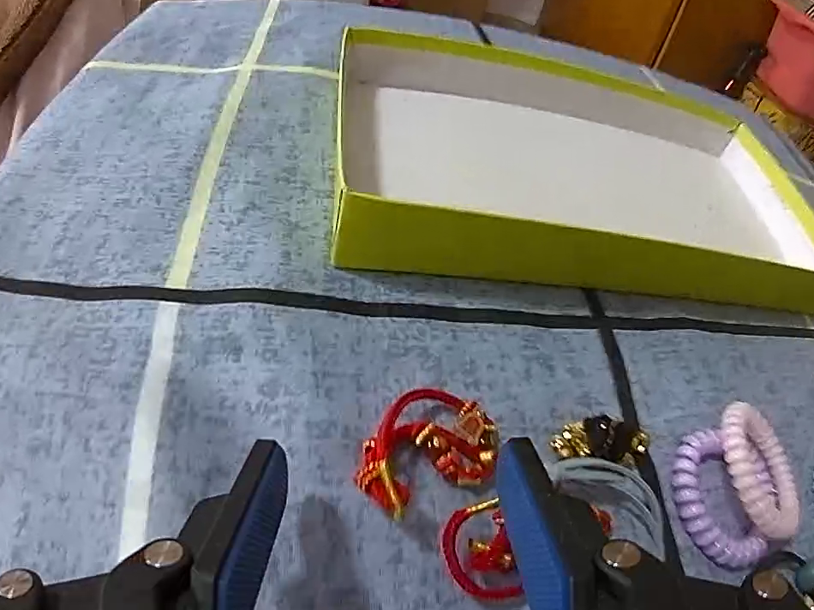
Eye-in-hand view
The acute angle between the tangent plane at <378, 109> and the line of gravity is 89°.
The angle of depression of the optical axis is 49°.
